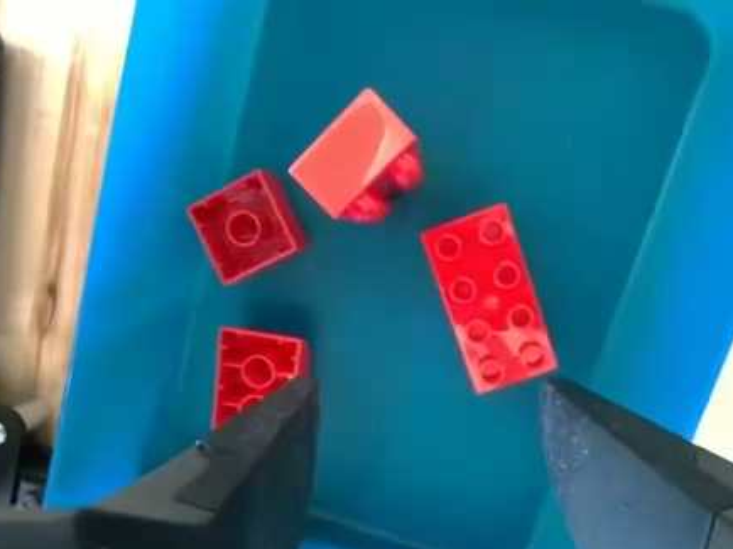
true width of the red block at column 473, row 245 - 3 cm
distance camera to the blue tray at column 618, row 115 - 20 cm
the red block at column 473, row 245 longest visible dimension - 6 cm
